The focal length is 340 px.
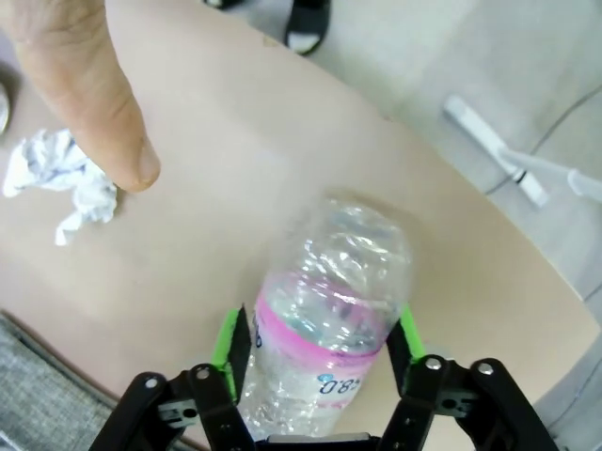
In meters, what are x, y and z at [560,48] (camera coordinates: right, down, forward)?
(0.882, -0.626, 0.800)

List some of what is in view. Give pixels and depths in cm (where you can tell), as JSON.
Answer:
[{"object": "table", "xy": [216, 197], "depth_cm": 15.6}, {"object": "pink-labelled clear plastic bottle", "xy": [334, 272]}]

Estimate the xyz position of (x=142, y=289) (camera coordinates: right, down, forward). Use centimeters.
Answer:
(-8.8, 3.2, 17.9)

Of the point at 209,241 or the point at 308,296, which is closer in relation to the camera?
the point at 308,296

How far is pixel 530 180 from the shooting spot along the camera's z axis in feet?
3.134

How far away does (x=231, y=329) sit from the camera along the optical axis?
0.130 m

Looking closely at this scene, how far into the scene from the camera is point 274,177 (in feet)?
0.494

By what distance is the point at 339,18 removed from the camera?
0.878 meters

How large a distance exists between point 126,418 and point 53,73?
9.2cm

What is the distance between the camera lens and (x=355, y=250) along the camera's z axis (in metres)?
0.129

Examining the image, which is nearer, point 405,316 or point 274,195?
point 405,316

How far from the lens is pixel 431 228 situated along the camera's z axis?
5.92 inches

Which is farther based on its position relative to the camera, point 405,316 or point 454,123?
point 454,123

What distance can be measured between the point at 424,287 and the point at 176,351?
0.477ft

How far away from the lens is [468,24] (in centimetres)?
83.4

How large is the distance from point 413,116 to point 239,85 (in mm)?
936

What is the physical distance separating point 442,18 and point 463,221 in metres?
1.010

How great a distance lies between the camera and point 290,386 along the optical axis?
0.428 feet
